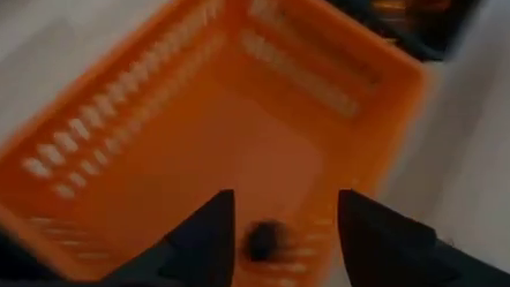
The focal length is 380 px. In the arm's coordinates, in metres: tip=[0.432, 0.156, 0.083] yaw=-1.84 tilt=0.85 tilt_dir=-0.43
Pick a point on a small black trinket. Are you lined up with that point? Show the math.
Small black trinket: pixel (261, 242)
Where the gripper would land if lowered straight down: (259, 255)
Offset right in the image ~ 0.001 m
Offset up in the image ~ 0.005 m
Image right, in the arm's axes = (cos(yaw), sin(yaw)) = (cos(-1.84), sin(-1.84)) = (-0.266, -0.964)
Image up, in the arm's axes = (-sin(yaw), cos(yaw)) = (0.964, -0.266)
Move = offset right * image right + offset up * image up = 0.001 * (-0.266, -0.964) + 0.005 * (0.964, -0.266) = (0.005, -0.002) m
Goal = tip + move = (0.432, 0.156) + (0.005, -0.002) = (0.437, 0.154) m
Length of the move = sqrt(0.005**2 + (-0.002)**2) = 0.005 m
Lined up (within 0.02 m)? 0.005 < 0.02, so yes
